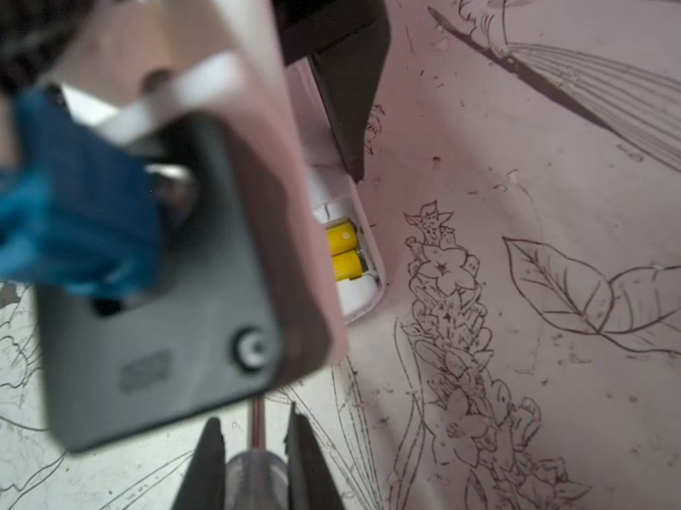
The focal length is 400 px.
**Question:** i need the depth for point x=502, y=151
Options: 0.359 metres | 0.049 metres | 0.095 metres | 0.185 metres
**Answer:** 0.185 metres

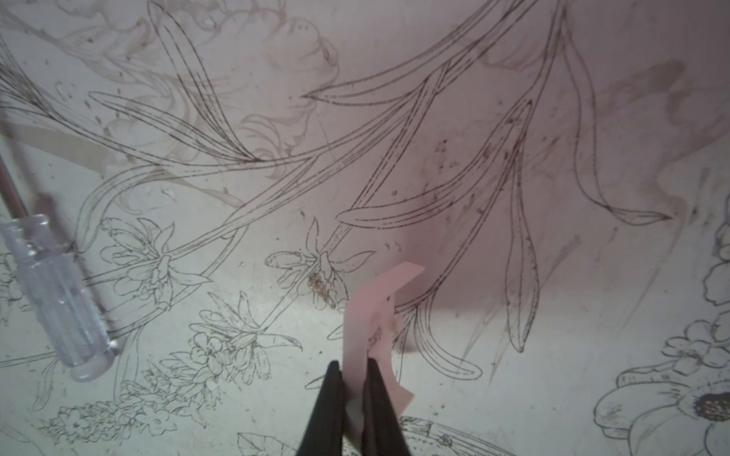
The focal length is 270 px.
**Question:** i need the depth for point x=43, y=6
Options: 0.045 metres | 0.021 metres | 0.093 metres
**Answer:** 0.093 metres

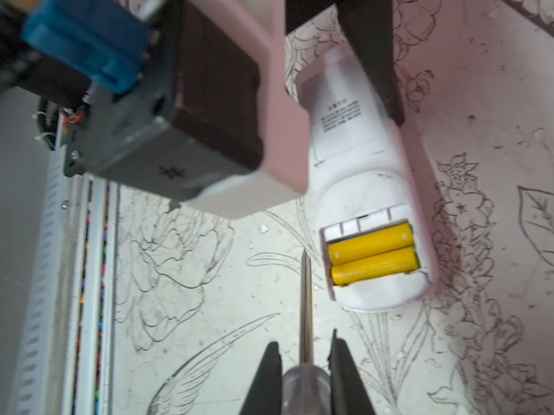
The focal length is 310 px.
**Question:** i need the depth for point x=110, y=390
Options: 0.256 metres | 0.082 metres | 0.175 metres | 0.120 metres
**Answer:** 0.256 metres

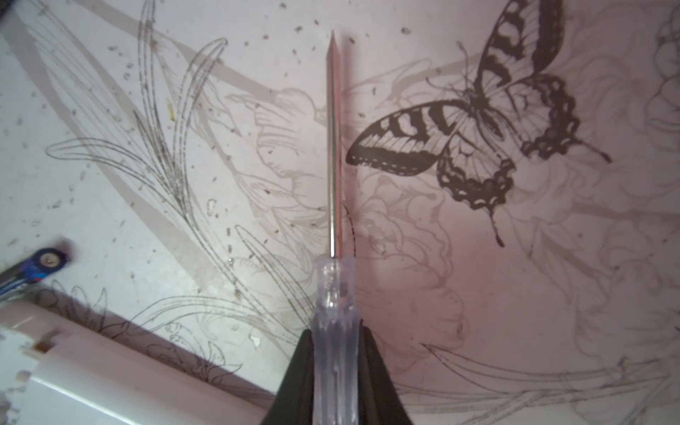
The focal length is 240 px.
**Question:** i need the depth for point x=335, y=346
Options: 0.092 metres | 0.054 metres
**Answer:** 0.092 metres

